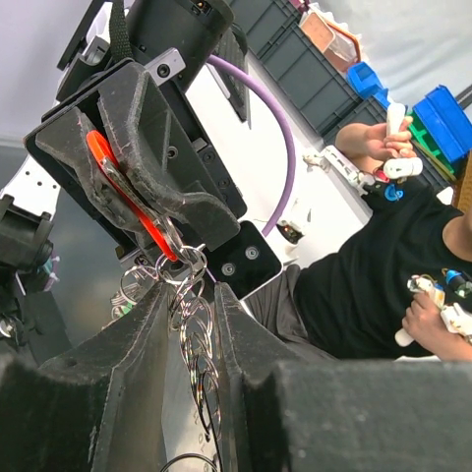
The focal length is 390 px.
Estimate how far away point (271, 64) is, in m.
2.257
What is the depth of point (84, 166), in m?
0.113
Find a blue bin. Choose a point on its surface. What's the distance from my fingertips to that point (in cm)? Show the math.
Where the fingertips would meet: at (192, 289), depth ≈ 14.9 cm
Blue bin: at (449, 128), depth ≈ 181.6 cm
Forward = object depth - fingertip depth = 181.6 - 14.9 = 166.7 cm
Right of the fingertips ≈ 115.3 cm
Down from the fingertips ≈ -55.4 cm
Distance = √(forward² + right² + down²) = √(166.7² + 115.3² + (-55.4)²) = 210.1 cm
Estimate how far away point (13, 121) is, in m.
0.710
